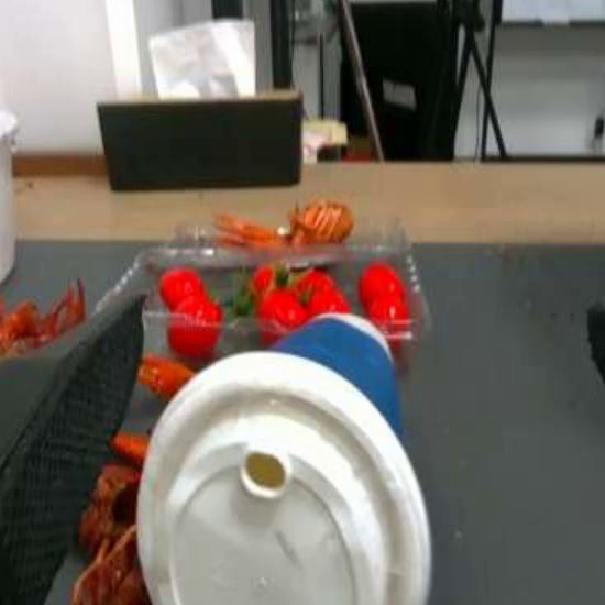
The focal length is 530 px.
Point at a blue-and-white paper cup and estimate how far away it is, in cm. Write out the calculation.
Position in the image: (285, 508)
Opposite edges: (140, 484), (418, 484)
Apparent size = 418 - 140 = 278 px
Actual size: about 8.1 cm
Distance from the camera = focal length * actual size / apparent size = 530 * 8.1 / 278 = 15.4 cm
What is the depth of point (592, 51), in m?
2.52
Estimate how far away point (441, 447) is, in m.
0.27
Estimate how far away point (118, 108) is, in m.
0.60
